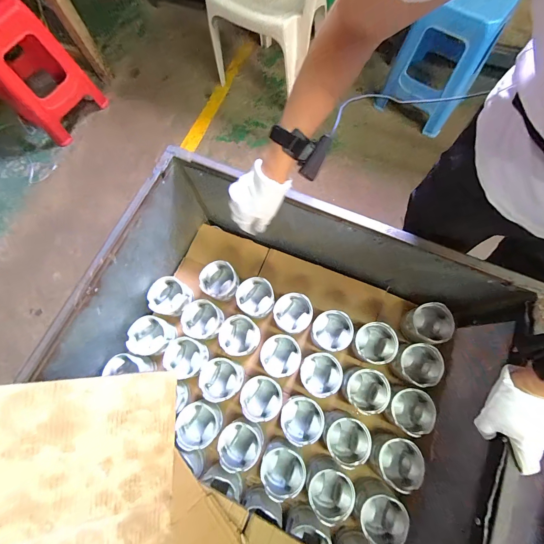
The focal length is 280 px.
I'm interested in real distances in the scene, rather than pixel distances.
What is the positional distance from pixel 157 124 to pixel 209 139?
1.259 ft

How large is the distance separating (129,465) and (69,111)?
5.137ft

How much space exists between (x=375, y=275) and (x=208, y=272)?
1.387 ft

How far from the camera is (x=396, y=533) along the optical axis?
1.724ft

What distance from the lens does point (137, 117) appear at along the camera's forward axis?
145.3 cm

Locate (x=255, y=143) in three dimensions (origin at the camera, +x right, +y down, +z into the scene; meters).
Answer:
(-0.079, -0.631, 1.355)

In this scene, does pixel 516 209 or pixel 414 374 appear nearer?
pixel 516 209

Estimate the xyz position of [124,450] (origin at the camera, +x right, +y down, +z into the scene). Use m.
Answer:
(-0.278, 0.335, 0.517)

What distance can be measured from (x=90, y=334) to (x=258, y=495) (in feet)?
1.59

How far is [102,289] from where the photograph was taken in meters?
0.55

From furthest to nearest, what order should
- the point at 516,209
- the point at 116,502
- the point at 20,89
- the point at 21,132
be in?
1. the point at 21,132
2. the point at 20,89
3. the point at 116,502
4. the point at 516,209

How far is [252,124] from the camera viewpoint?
4.588ft

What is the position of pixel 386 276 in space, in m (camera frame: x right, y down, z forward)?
(0.280, 0.011, 0.677)

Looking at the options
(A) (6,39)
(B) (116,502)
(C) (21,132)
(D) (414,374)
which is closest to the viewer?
(B) (116,502)

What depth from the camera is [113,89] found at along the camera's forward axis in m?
1.43

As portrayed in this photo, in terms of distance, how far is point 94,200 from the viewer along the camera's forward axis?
4.501ft

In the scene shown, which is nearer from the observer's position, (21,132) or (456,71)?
(456,71)

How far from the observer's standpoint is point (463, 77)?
3.607ft

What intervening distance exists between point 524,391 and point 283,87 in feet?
5.16

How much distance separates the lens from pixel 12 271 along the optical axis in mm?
1231

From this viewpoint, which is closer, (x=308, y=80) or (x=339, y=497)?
(x=308, y=80)

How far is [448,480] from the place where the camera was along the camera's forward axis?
0.49 meters

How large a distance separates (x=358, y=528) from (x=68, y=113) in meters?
1.89
